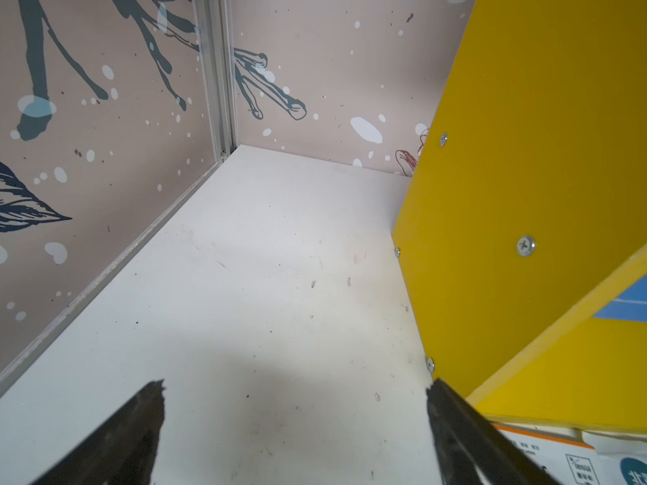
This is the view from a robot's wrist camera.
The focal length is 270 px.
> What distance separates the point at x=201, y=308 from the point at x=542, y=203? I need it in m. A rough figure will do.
about 0.26 m
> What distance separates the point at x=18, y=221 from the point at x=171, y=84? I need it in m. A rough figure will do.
about 0.26 m
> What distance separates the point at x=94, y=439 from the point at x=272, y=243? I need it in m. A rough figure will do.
about 0.27 m
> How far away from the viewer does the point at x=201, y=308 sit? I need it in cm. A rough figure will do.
about 25 cm
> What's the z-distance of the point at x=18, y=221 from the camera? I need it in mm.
about 220 mm
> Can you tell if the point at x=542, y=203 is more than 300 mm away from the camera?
no
